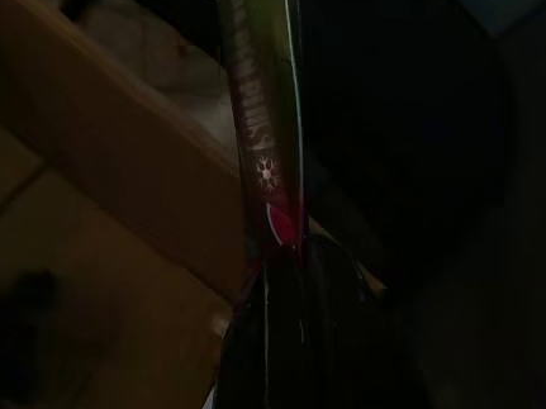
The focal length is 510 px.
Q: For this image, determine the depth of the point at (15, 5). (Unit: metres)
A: 0.312 m
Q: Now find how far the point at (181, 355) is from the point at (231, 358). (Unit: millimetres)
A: 367 mm
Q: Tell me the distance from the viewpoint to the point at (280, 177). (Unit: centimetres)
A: 11.3 cm
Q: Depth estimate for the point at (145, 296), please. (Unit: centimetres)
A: 42.9 cm
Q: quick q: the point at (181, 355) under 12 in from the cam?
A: No
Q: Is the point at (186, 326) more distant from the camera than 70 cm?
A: No
